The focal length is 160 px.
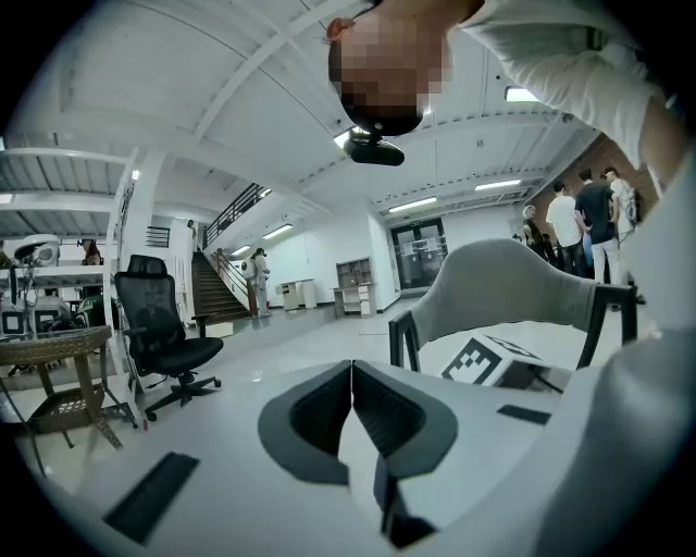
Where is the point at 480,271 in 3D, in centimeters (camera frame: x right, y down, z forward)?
(40.4, -2.4, 42.2)

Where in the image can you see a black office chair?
(164, 326)

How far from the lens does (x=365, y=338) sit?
2098 millimetres

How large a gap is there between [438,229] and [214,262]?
25.130ft

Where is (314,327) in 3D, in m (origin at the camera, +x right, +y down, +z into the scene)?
(-0.649, 0.934, 2.997)

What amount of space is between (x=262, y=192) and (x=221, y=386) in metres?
4.44

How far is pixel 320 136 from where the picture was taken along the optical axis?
6.135ft

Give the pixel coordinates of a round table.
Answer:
(54, 358)

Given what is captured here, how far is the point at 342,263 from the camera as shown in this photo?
152.37 inches

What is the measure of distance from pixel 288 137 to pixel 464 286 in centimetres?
269.9

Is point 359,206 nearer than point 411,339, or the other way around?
point 411,339

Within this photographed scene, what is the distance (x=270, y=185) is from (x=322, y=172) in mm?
958

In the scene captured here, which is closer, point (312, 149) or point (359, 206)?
point (312, 149)

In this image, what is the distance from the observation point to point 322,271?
4.21 meters

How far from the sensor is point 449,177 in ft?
10.24

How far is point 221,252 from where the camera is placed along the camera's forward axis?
4670 millimetres

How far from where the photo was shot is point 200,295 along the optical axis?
3.22m

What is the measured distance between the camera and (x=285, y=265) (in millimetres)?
4807
